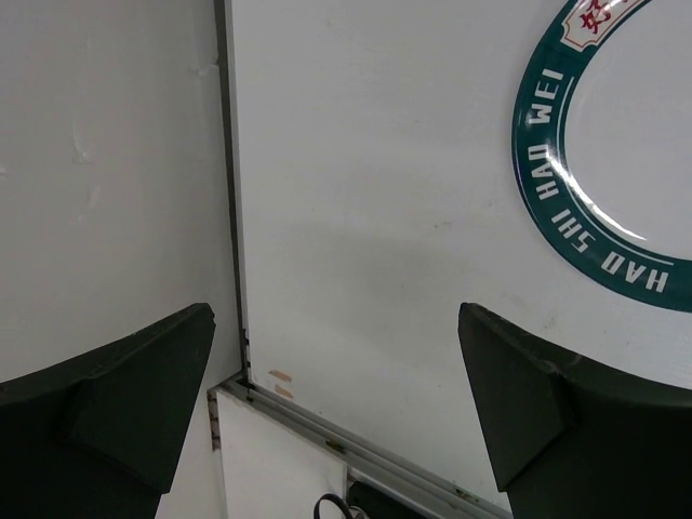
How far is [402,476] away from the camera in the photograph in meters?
0.37

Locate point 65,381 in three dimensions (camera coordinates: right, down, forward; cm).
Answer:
(-5.5, 2.2, 8.1)

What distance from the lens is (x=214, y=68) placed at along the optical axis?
445 millimetres

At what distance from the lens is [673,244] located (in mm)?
215

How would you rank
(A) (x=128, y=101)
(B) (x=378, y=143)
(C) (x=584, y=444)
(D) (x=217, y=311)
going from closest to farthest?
1. (C) (x=584, y=444)
2. (B) (x=378, y=143)
3. (A) (x=128, y=101)
4. (D) (x=217, y=311)

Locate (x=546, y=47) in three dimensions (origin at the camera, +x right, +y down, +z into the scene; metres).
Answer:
(0.103, -0.114, 0.218)

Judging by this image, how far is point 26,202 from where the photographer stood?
328 mm

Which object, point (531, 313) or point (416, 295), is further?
point (416, 295)

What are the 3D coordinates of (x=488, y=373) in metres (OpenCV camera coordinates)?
(0.040, 0.031, 0.120)

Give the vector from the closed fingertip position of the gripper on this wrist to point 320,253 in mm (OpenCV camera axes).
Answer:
(-19, -26, 213)

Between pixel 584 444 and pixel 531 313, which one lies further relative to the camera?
pixel 531 313

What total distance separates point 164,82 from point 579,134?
365mm

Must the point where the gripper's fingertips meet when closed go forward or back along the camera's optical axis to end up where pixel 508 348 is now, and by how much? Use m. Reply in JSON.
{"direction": "back", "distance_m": 0.046}

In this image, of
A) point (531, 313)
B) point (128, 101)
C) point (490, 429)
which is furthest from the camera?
point (128, 101)

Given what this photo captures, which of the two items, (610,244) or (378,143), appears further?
(378,143)

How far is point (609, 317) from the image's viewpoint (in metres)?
0.24

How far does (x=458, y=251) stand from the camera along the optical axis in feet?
0.94

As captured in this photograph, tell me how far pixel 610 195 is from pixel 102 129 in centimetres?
39.0

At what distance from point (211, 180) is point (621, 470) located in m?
0.47

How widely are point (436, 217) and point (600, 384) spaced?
224 mm

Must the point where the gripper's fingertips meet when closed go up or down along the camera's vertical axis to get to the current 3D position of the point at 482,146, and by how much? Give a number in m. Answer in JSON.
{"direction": "up", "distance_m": 0.090}

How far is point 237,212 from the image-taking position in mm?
422

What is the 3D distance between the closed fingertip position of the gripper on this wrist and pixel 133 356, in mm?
68

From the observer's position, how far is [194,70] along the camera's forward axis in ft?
1.40

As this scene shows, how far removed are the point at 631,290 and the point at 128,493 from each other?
9.47 inches

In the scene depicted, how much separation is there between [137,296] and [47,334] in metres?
0.08

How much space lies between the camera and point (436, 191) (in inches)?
11.28
